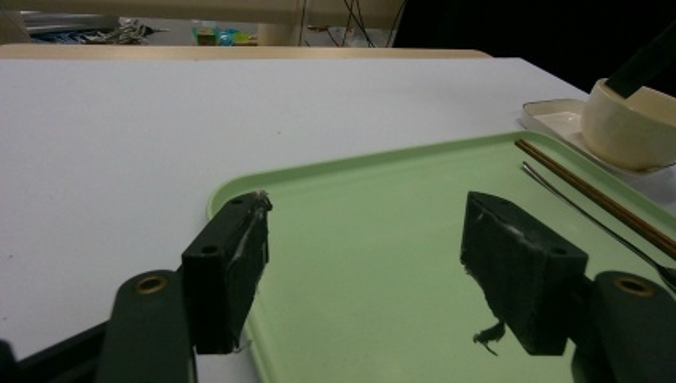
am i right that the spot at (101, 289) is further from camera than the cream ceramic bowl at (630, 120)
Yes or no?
No

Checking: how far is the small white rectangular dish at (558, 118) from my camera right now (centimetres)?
Estimated at 45.9 cm.

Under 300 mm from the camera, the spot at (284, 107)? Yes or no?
No

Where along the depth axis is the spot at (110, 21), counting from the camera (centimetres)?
Estimated at 183.7 cm.

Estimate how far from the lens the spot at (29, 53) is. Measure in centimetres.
Estimated at 36.6 cm.

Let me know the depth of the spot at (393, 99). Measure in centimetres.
That's 41.6 cm.

